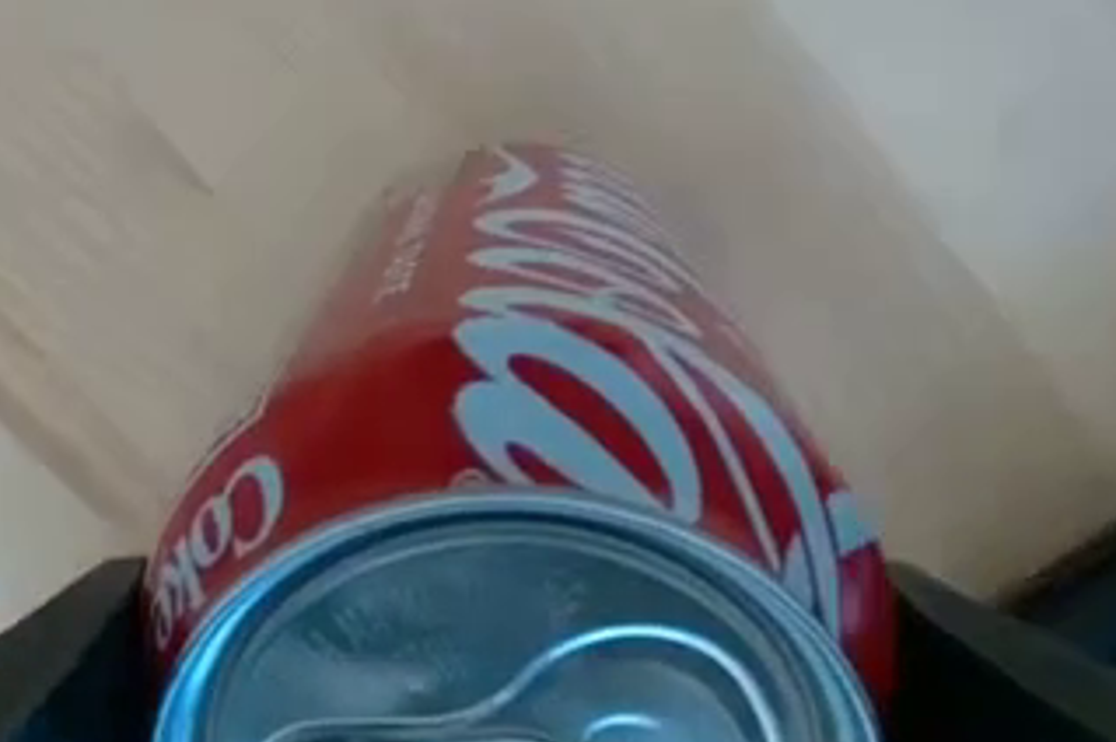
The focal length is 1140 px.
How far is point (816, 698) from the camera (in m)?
0.078
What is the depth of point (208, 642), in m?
0.079
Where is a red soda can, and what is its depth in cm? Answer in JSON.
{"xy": [519, 617], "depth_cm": 7.7}
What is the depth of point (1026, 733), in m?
0.079
